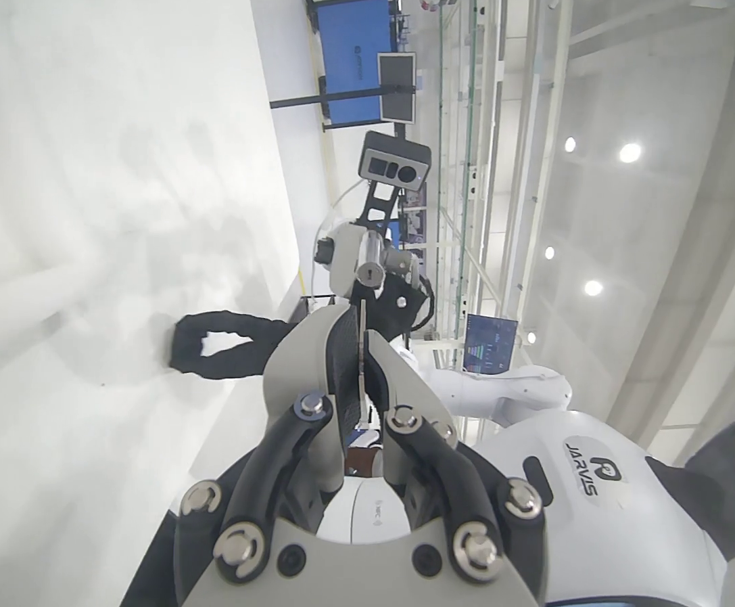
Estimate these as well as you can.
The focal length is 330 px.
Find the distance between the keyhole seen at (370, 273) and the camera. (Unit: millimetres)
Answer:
209 mm
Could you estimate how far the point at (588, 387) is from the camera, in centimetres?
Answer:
442.1 cm
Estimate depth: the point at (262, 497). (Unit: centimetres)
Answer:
6.7 cm
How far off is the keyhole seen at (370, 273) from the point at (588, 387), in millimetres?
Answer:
5329 mm
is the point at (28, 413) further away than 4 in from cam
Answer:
yes
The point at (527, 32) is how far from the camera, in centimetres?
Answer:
421.7 cm
